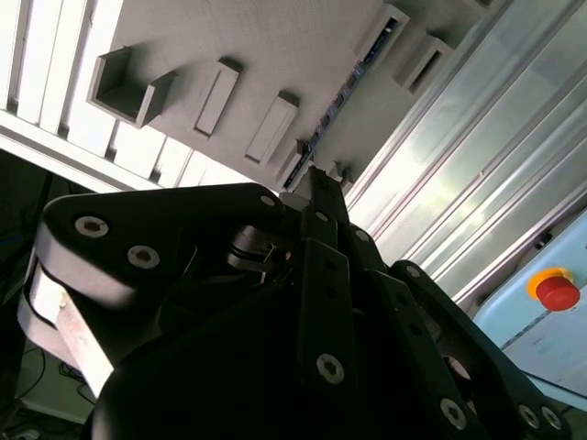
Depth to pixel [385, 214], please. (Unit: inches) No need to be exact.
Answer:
Roughly 13 inches
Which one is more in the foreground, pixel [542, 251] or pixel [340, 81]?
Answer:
Pixel [340, 81]
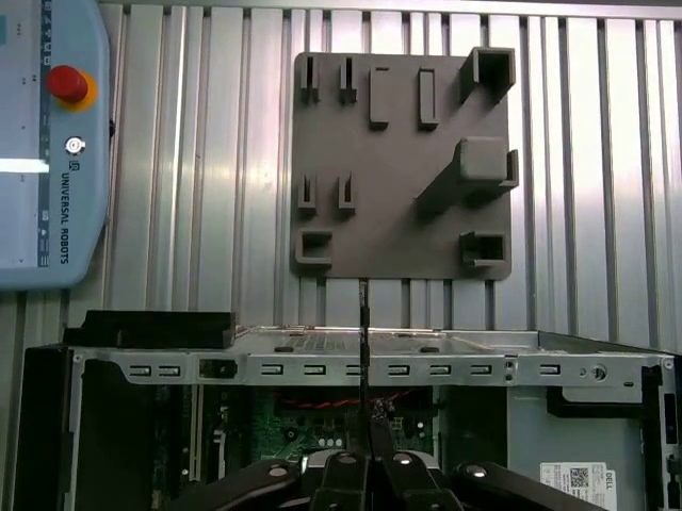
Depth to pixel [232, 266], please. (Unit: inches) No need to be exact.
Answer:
Roughly 15 inches
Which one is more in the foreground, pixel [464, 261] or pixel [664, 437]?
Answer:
Pixel [664, 437]
